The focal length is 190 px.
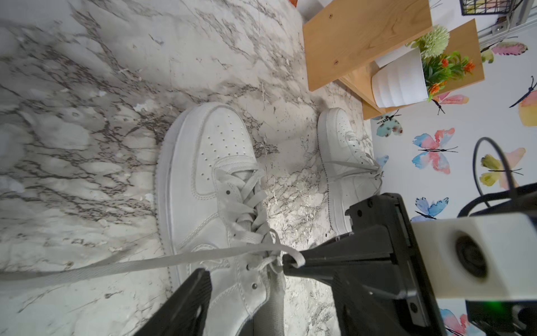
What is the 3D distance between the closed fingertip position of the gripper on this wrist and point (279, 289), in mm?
77

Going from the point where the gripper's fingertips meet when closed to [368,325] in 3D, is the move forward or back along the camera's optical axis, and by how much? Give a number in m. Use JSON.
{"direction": "back", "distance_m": 0.031}

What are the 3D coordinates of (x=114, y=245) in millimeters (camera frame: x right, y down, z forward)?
(-139, 62, 168)

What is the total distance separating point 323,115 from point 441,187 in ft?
1.781

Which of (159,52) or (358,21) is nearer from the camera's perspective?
(159,52)

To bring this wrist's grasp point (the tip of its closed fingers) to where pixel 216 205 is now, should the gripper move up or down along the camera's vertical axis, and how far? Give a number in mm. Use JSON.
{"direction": "up", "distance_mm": 21}

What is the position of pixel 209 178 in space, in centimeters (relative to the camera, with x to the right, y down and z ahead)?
(-5.8, 0.6, 17.8)

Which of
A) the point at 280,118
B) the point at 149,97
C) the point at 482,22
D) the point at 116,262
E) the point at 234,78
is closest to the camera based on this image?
the point at 116,262

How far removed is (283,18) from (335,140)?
26.3 cm

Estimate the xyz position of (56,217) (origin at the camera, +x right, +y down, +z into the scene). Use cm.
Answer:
(-16.6, 3.3, 14.6)

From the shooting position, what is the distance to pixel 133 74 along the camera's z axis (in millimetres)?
192

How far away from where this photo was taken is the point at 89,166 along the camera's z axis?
0.162m

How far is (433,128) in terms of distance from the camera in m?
0.675

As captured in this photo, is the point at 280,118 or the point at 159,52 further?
the point at 280,118

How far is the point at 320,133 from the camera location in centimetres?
43.4

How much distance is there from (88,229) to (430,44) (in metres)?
0.675

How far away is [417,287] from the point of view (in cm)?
13.3

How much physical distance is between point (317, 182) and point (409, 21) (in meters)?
0.300

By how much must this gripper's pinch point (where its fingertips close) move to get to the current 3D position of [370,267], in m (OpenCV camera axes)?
(0.071, 0.014, 0.039)

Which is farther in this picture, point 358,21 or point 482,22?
point 482,22

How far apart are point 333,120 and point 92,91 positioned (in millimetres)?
392

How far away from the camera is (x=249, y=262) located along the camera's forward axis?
155 millimetres

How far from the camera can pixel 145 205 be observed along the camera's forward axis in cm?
18.8

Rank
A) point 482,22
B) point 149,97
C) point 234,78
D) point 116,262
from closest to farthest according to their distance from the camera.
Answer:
point 116,262 < point 149,97 < point 234,78 < point 482,22

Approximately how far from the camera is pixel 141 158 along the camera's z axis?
0.189m

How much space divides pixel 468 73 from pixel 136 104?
2.345 feet

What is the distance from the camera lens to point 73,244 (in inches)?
5.93
